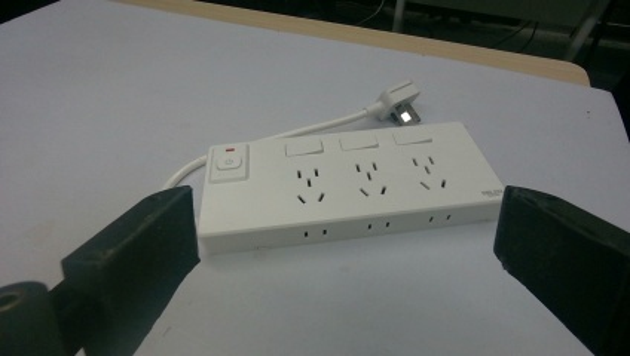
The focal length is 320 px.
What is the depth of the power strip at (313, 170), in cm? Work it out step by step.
True span: about 21.1 cm
Edges: (204, 185), (478, 148)
Apparent span = sqrt((478 - 204)^2 + (185 - 148)^2) = 276 px
Distance = focal length * true span / apparent span = 320 * 21.1 / 276 = 24.5 cm
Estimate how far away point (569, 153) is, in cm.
28.2
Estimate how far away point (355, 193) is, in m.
0.226
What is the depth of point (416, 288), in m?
0.205
